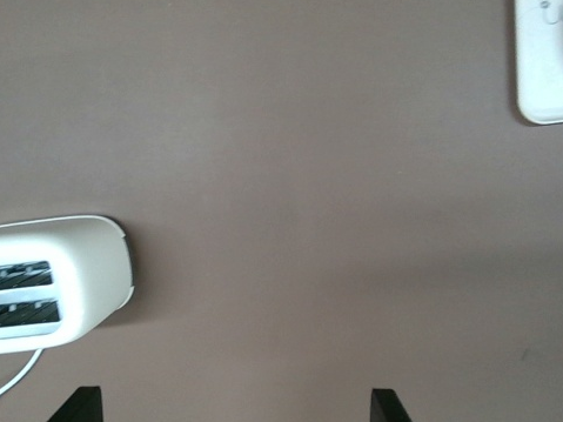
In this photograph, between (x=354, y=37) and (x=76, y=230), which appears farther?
(x=354, y=37)

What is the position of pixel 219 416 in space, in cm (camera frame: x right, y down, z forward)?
(-9.2, 30.4, 64.8)

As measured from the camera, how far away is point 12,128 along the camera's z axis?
61.0 cm

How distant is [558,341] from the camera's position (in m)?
0.637

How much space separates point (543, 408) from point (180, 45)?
715 millimetres

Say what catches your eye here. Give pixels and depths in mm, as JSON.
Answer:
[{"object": "tray", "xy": [556, 87], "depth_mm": 600}, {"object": "cream toaster", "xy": [7, 290], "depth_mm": 483}]

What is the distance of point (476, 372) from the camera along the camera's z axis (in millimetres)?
642

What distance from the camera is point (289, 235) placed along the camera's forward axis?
62.4 cm

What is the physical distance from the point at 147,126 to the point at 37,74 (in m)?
0.162

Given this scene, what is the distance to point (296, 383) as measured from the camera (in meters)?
0.644

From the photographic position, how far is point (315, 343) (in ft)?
2.095

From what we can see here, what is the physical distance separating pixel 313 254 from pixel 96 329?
329 mm

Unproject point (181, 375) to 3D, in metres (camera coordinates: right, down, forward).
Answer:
(-0.146, 0.240, 0.643)

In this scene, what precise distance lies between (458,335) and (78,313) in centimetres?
50.0

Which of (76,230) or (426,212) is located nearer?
(76,230)

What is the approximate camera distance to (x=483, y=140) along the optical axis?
612 mm

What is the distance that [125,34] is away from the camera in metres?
0.600
